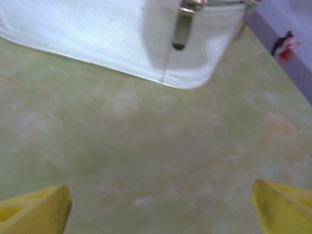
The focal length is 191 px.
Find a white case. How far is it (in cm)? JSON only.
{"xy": [121, 39], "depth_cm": 16.2}
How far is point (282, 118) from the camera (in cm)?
20.0
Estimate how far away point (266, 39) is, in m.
0.307
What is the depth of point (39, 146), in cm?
15.1
